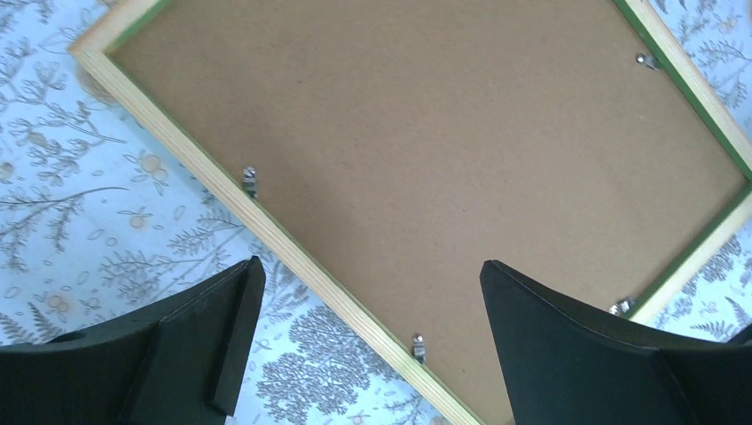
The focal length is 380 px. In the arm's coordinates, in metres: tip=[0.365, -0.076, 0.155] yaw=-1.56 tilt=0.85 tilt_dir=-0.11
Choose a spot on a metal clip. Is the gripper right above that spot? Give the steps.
Metal clip: pixel (419, 345)
Spot straight below the gripper: (349, 236)
Gap right in the picture ≈ 0.056 m
Gap up in the picture ≈ -0.088 m
Picture right, in the arm's axes = (cos(yaw), sin(yaw)) = (cos(-1.56), sin(-1.56)) = (0.011, -1.000)
Picture up, in the arm's axes = (-sin(yaw), cos(yaw)) = (1.000, 0.011)
Move = gap right * picture right + gap up * picture up = 0.056 * (0.011, -1.000) + (-0.088) * (1.000, 0.011) = (-0.087, -0.057) m
Goal = tip + move = (0.365, -0.076) + (-0.087, -0.057) = (0.278, -0.133) m
Distance to move = sqrt((-0.087)^2 + (-0.057)^2) = 0.104 m
Lined up (within 0.02 m)? 0.104 >= 0.02, so no
